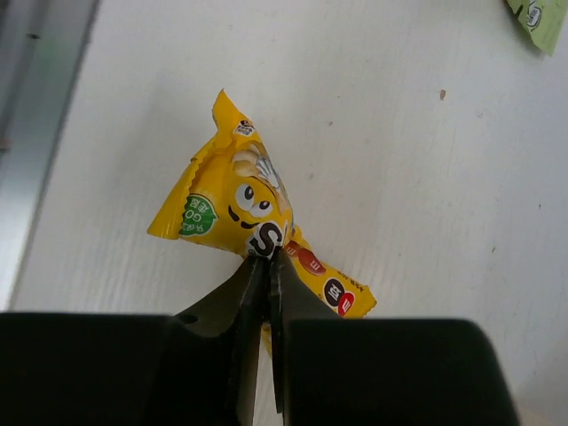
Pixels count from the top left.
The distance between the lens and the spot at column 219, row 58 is 187mm.
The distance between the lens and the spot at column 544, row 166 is 230mm.
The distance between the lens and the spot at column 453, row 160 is 215mm.
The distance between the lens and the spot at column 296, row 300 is 89mm.
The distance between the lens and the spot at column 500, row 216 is 221mm.
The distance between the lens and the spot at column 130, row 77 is 177mm.
